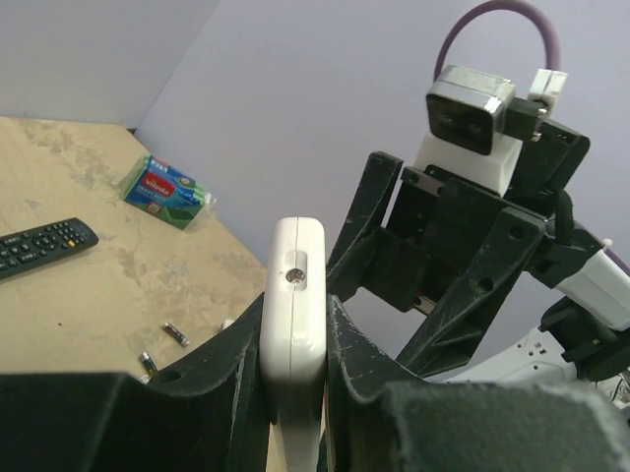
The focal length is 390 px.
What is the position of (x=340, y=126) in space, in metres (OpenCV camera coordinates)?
(0.037, -0.225, 0.764)

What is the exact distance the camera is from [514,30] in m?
0.651

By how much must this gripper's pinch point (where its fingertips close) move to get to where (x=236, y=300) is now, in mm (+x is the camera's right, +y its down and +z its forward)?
(-141, 84, 528)

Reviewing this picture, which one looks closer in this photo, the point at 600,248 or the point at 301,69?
the point at 600,248

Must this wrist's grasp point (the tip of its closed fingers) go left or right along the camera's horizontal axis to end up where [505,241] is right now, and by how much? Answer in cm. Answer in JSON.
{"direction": "right", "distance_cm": 10.6}

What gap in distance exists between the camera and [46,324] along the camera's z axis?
1.344 feet

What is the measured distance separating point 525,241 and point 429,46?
0.612m

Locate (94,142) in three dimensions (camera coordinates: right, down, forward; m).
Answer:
(-0.425, -0.182, 0.713)

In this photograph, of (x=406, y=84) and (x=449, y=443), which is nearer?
(x=449, y=443)

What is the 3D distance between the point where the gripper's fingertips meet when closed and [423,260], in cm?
12.6

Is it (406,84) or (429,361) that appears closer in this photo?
(429,361)

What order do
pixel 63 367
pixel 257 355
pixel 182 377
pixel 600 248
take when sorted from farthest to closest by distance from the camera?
pixel 63 367
pixel 600 248
pixel 257 355
pixel 182 377

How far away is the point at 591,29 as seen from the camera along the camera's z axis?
0.622 metres

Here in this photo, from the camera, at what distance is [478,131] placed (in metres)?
0.208

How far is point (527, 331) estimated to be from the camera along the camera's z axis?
2.576ft

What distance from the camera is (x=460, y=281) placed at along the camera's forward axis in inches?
8.24

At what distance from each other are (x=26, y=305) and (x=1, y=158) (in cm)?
25.5

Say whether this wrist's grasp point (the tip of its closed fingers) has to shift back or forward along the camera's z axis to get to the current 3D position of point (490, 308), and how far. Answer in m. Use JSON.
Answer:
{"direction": "forward", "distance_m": 0.068}

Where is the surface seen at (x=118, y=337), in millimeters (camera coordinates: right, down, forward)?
(-245, 119, 459)

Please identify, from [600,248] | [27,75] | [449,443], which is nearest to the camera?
[449,443]

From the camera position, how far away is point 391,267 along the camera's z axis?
0.866ft

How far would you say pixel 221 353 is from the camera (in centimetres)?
8.7

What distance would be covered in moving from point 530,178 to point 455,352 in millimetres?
134

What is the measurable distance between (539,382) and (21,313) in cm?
60.9

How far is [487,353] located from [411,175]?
2.307ft

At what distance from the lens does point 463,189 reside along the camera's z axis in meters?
0.225

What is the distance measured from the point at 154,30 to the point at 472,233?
2.406ft
